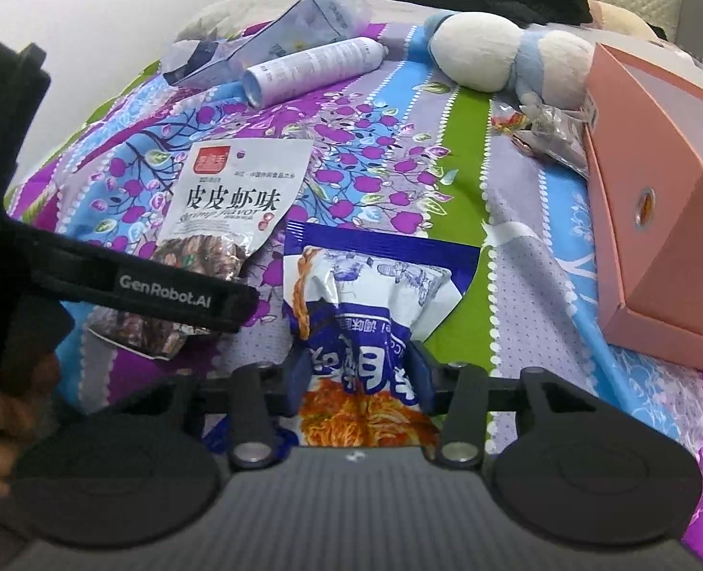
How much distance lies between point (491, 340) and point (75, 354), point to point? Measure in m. approx 0.278 m
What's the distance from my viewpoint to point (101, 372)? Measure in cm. Estimated at 19.0 cm.
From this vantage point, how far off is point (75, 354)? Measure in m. About 0.197 m from the camera.
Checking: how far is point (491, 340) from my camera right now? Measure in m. About 0.181 m from the camera.
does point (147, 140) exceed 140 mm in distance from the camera yes
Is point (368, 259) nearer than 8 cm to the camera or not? no
